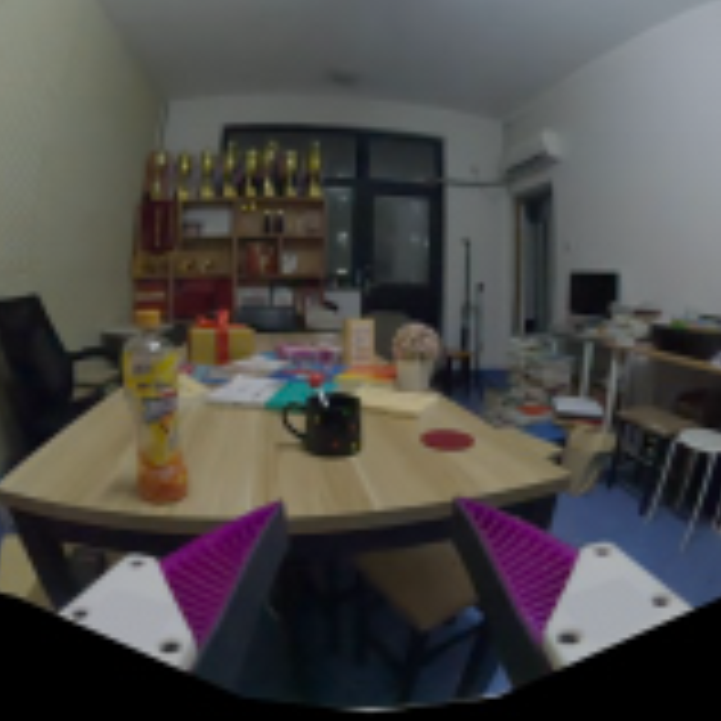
- Distance of the white stool seen at <705, 440> from the lens? Roughly is fine.
- It's 1.2 m away.
- Give the depth of the point at <458, 29> relative to the camera. Roughly is fine.
- Somewhere near 2.1 m.
- Depth reading at the wooden table seen at <294, 467>? Roughly is fine.
- 0.5 m, roughly.
- Tell me the distance from the viewpoint to the point at <280, 367>. Roughly is fine.
- The point at <280, 367> sits about 1.1 m away.
- Depth of the point at <686, 508> from the viewer? Roughly is fine.
- The point at <686, 508> sits about 1.4 m away.
- If you measured from the camera, would the point at <330, 180> or the point at <586, 125> be closer?
- It looks like the point at <586, 125> is nearer.
- Could you check if the point at <362, 659> is closer to the camera than 1.8 m? Return a boolean.
- true
